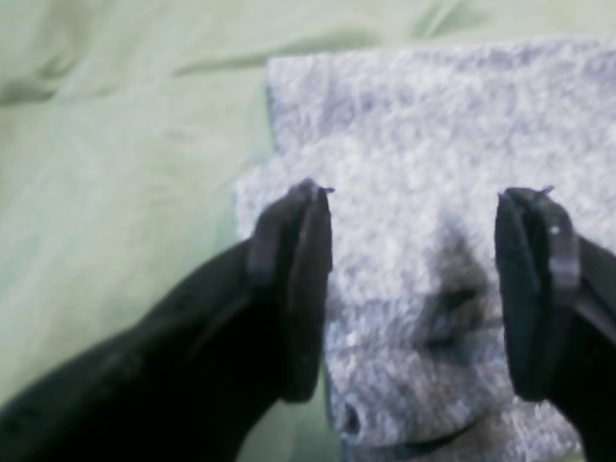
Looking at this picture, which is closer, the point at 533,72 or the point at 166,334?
the point at 166,334

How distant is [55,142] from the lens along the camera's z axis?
194mm

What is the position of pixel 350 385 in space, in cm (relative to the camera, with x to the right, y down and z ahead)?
(1.3, 4.6, 14.4)

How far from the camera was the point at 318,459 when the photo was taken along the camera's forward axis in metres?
0.161

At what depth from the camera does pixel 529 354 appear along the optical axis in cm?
8.0

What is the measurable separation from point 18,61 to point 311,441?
0.168 meters

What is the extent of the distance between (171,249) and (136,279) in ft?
0.049

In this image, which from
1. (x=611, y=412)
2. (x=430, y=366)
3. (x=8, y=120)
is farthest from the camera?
(x=8, y=120)

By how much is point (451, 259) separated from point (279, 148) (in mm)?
74

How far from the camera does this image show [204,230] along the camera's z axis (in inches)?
7.19

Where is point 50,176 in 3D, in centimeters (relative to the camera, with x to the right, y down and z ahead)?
(-8.5, -1.8, 19.1)

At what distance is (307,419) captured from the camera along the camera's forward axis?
164 mm

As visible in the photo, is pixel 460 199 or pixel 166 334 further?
pixel 460 199

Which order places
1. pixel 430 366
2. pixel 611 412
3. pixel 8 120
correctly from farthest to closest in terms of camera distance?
pixel 8 120
pixel 430 366
pixel 611 412

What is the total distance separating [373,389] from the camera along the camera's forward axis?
143 mm

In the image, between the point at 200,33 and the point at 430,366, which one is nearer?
the point at 430,366

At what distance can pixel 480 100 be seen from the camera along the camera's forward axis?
174mm

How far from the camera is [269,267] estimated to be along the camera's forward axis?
0.269ft

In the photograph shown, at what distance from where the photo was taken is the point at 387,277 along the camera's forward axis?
0.143m

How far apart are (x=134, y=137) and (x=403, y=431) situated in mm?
136

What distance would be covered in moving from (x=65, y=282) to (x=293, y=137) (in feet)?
0.292

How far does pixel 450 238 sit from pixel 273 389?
8.1cm

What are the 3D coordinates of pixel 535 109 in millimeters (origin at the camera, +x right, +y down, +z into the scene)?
(84, -45, 171)
